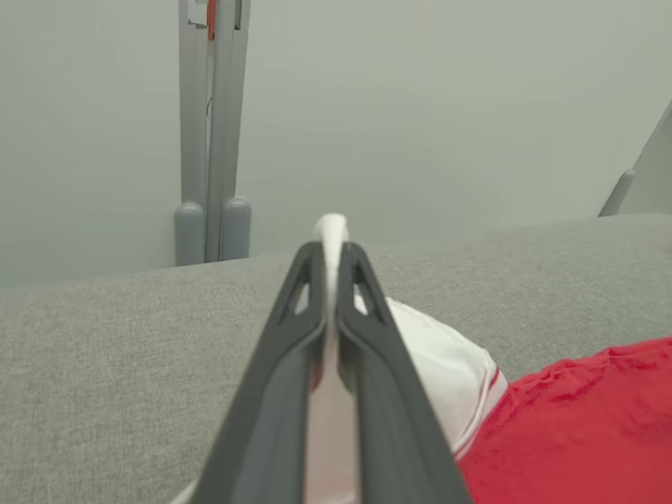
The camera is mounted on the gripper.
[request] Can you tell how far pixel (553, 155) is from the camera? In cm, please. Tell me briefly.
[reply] Looks like 88.4 cm.
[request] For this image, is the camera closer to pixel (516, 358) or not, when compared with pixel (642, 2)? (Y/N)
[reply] Y
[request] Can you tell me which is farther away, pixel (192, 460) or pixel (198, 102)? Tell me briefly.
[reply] My answer is pixel (198, 102).
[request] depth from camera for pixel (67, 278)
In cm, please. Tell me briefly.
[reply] Roughly 58.2 cm from the viewpoint.
